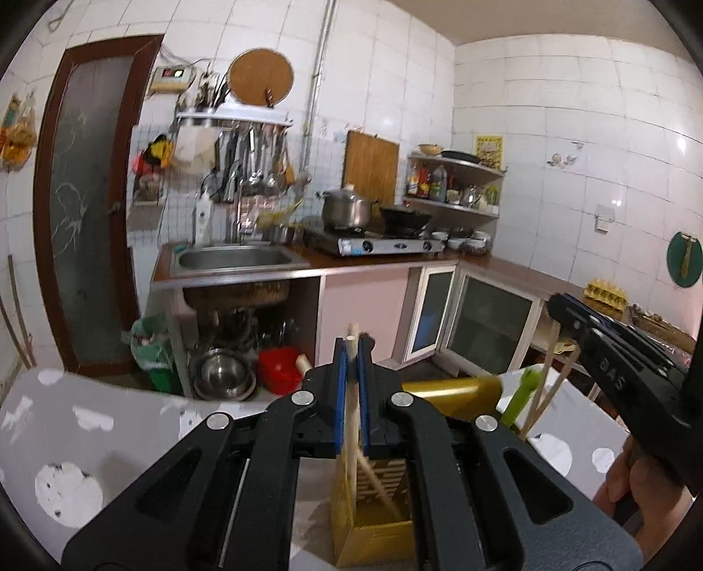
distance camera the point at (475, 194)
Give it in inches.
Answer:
Roughly 67.6 inches from the viewpoint.
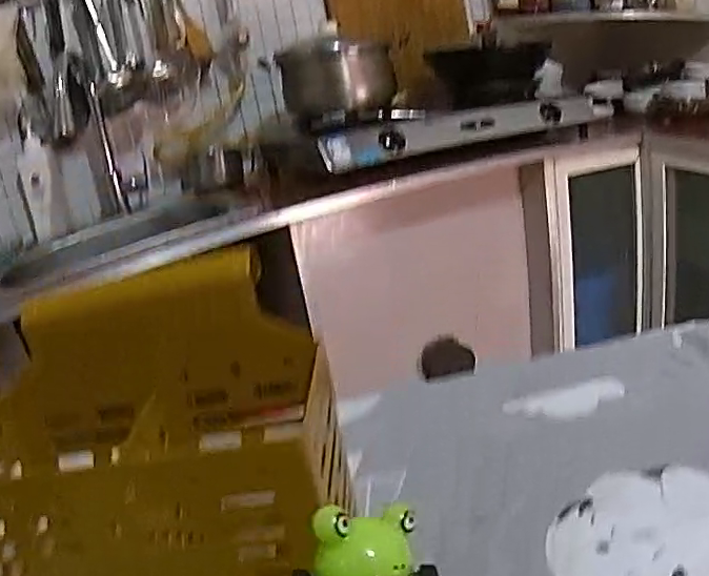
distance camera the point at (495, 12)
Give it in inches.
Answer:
Roughly 72.3 inches from the viewpoint.
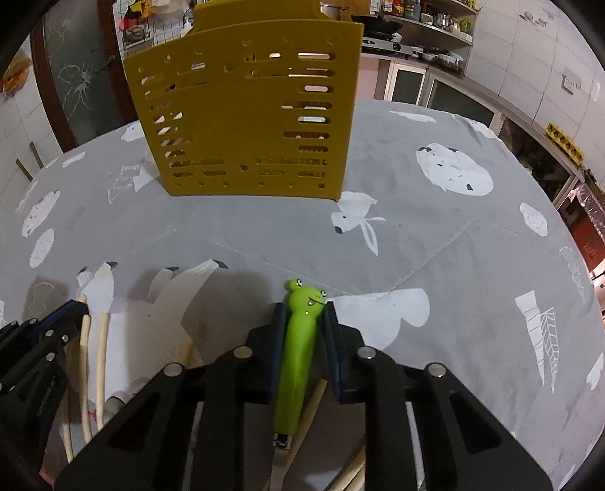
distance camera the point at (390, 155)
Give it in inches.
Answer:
Roughly 8.4 inches from the viewpoint.
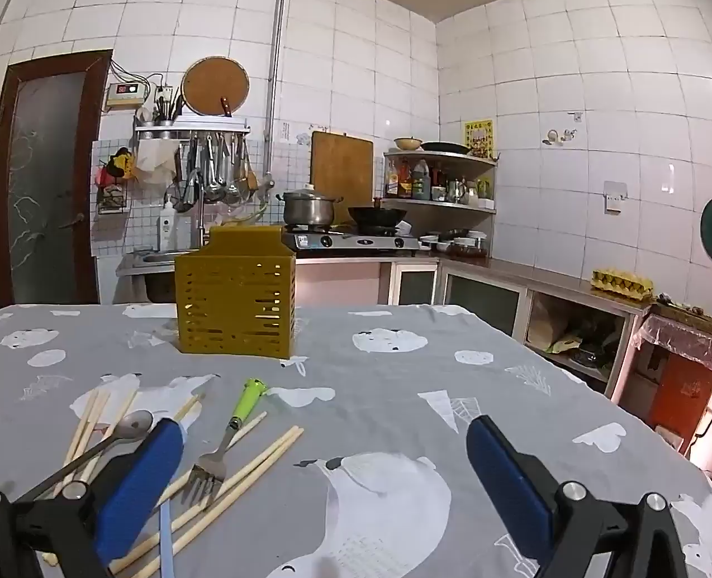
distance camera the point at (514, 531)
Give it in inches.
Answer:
Roughly 2.5 inches from the viewpoint.
